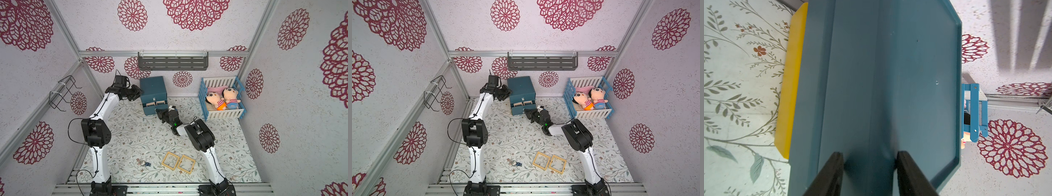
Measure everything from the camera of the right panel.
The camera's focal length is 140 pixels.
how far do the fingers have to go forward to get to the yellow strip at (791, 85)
Around 9.8 cm to go.
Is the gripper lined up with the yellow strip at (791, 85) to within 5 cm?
No
